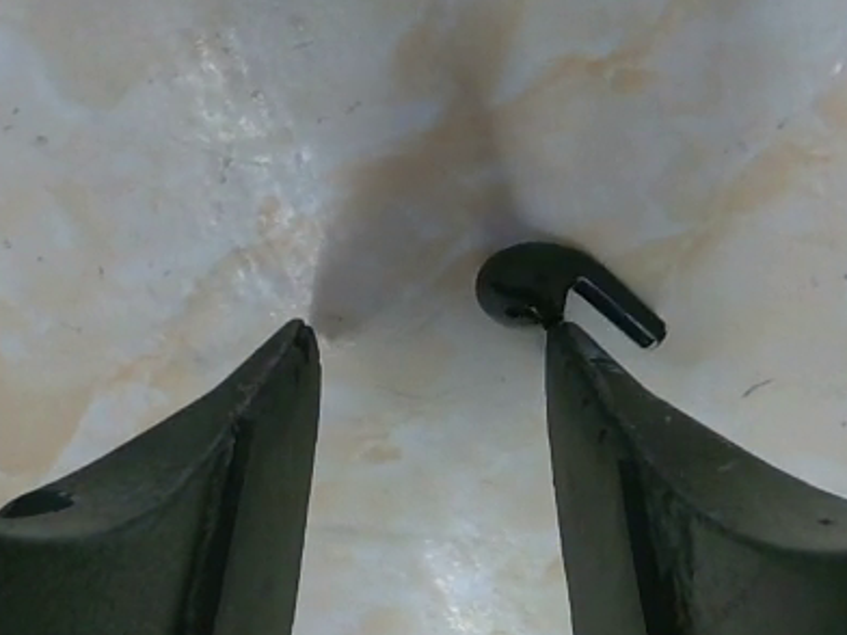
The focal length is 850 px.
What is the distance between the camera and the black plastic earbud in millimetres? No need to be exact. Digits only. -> 144
